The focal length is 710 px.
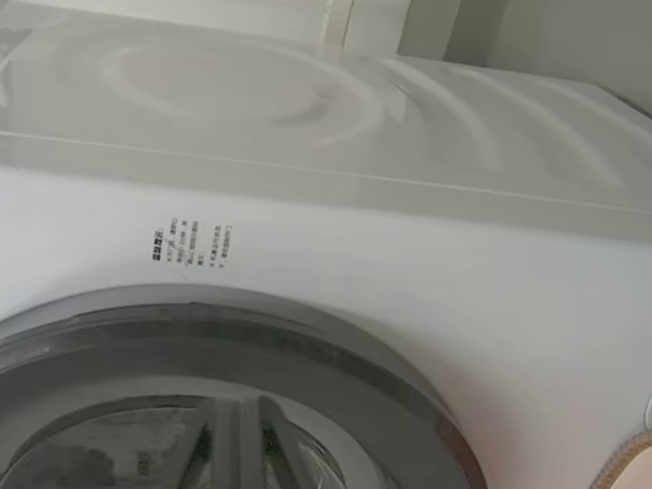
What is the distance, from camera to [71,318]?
1.286 feet

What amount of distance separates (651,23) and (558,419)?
464 mm

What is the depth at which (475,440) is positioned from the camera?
1.690 ft

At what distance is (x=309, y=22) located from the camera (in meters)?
1.204

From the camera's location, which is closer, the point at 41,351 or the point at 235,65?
the point at 41,351

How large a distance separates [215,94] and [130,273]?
18.7 cm

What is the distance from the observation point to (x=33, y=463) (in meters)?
0.477

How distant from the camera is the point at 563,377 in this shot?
0.495 meters

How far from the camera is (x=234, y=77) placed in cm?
59.5

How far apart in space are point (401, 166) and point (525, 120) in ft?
0.635

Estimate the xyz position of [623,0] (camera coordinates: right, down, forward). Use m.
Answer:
(0.315, -0.261, 0.836)

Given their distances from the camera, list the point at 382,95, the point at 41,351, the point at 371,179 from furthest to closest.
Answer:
the point at 382,95, the point at 371,179, the point at 41,351

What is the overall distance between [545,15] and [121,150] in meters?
0.740

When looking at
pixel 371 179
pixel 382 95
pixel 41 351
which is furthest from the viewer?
pixel 382 95

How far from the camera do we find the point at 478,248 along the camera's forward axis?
43.8 centimetres

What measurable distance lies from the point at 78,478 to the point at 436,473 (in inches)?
10.37

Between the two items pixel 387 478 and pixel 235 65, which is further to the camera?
pixel 235 65

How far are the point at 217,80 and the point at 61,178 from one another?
0.223 metres

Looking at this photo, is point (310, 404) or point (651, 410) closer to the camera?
point (310, 404)

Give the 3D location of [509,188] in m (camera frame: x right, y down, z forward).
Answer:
(0.115, -0.035, 0.481)

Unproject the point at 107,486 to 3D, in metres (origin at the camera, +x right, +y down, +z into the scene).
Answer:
(-0.171, 0.191, 0.528)

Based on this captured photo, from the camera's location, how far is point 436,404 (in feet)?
1.467

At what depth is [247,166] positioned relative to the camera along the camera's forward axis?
1.431 feet
